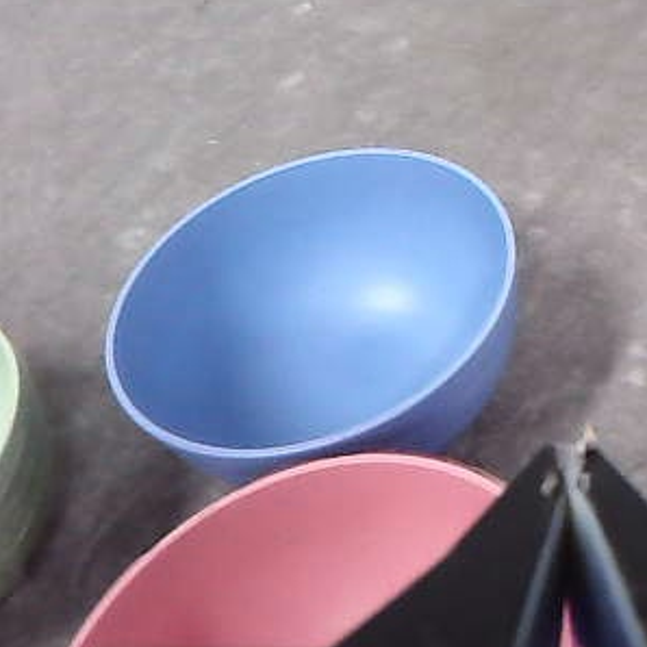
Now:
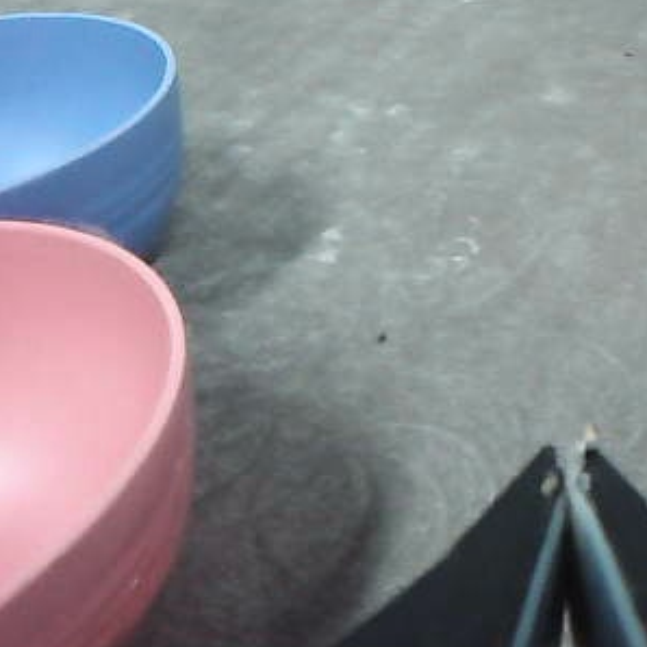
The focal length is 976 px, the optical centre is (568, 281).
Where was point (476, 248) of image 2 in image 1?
out of view
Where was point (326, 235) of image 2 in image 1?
[632, 350]
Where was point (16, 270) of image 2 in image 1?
[426, 495]
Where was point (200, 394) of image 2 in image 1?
hidden
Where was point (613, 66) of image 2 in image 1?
out of view
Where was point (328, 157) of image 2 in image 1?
[620, 245]
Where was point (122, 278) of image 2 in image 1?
hidden
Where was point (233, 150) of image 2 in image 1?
[530, 234]
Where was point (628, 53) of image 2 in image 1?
out of view
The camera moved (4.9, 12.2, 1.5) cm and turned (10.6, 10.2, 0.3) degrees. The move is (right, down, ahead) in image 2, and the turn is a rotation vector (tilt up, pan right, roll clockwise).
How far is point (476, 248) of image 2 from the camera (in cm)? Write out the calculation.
In image 1: out of view, so can't triangulate
Estimated depth ≈ 37.1 cm
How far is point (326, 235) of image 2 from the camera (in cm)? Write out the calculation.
In image 1: (632, 350)
Lens distortion: small
Corrected for the turn = (632, 350) rotated by (-10.6, -10.2, -0.3) degrees = (457, 537)
Shift in y = 537 - 235 = 302 px
Pixels from centre = 537 - 281 = 256 px
Depth = (focal length * move down - pixels from centre * move ahead) / shift = (976 * 12.2 - 256 * 1.5) / 302 = (11907.2 - 384) / 302 = 11523.2 / 302 = 38.2 cm
